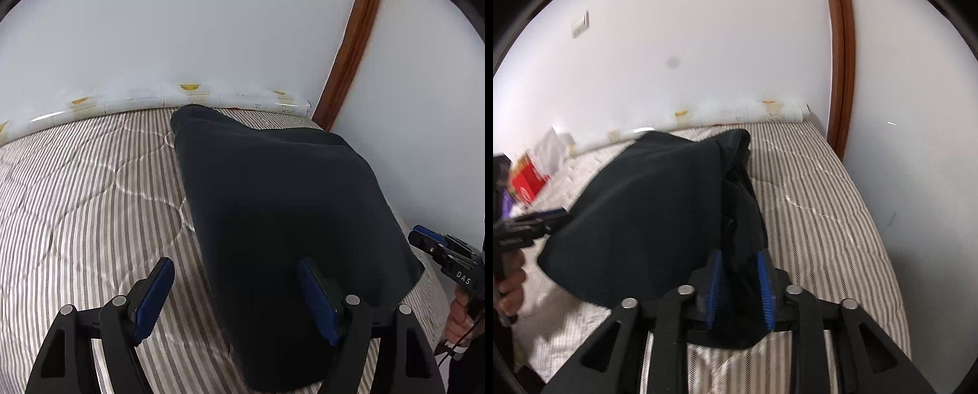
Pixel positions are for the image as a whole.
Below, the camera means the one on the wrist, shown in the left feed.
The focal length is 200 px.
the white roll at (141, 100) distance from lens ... 12.5 inches.
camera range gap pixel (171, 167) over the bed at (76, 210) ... 3.2 inches.
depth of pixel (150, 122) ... 12.2 inches.
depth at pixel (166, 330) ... 4.6 inches.
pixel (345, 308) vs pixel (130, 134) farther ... Pixel (130, 134).
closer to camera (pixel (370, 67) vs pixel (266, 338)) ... Pixel (266, 338).
